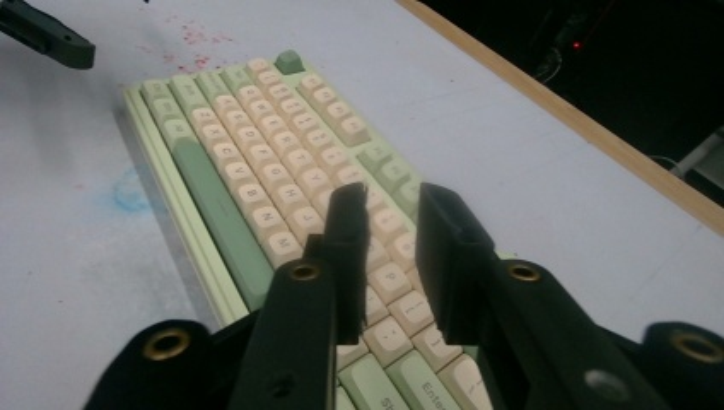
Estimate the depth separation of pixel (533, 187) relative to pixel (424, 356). Around 14.8 cm
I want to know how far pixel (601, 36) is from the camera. Around 157.2 cm
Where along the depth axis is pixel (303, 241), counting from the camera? Around 19.5 cm
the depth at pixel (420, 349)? Around 16.7 cm
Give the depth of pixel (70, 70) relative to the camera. Around 28.9 cm
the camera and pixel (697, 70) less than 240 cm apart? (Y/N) Y
